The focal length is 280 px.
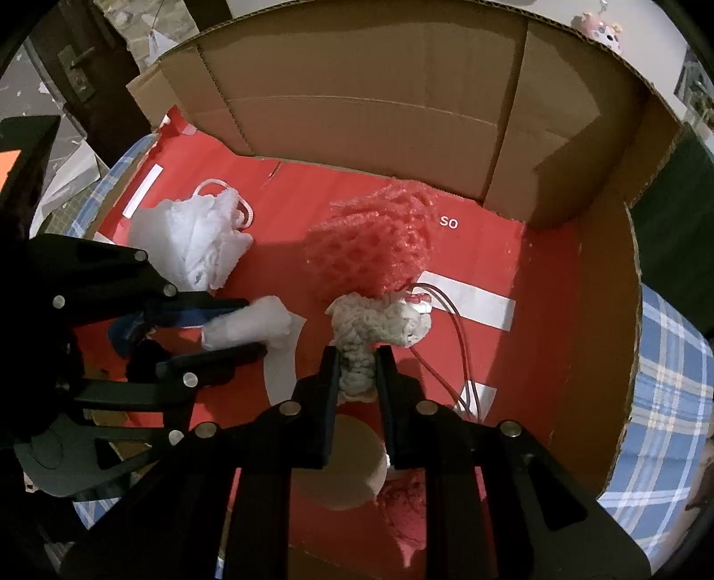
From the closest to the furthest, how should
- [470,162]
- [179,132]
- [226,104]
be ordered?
[470,162] < [226,104] < [179,132]

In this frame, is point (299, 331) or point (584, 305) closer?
point (584, 305)

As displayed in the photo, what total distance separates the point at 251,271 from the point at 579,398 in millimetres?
207

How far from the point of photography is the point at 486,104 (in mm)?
110

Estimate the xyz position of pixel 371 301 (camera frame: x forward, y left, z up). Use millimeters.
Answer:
(127, -8, -8)

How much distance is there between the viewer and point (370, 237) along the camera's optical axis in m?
0.12

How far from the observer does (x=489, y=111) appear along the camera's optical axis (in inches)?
4.42

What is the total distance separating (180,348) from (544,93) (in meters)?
0.27

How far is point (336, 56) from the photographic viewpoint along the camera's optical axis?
0.383ft

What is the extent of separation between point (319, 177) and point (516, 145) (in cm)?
14.9

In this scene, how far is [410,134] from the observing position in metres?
0.15

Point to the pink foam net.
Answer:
(375,243)

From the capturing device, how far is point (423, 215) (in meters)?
0.12

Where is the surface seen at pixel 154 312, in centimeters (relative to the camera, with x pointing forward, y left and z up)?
(10.9, 9.8, -1.4)

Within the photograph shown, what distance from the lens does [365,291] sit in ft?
0.45

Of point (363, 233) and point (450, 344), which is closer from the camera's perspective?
point (363, 233)

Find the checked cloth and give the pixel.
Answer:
(670,384)

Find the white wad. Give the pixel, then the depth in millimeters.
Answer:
(250,324), 140 millimeters

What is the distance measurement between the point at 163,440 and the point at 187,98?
0.27 meters

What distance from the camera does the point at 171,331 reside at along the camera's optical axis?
173 millimetres
